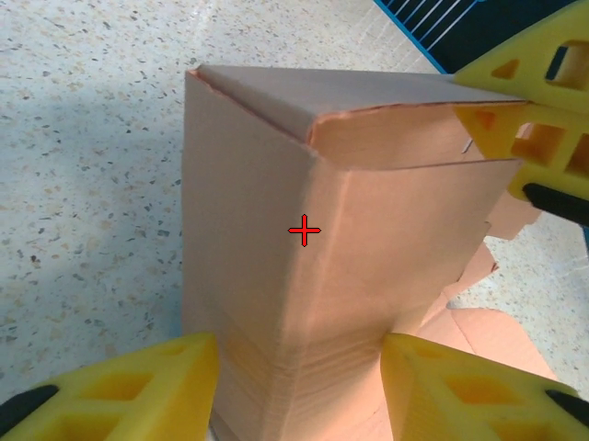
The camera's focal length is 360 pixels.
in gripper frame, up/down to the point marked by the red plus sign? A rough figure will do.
up: 2in
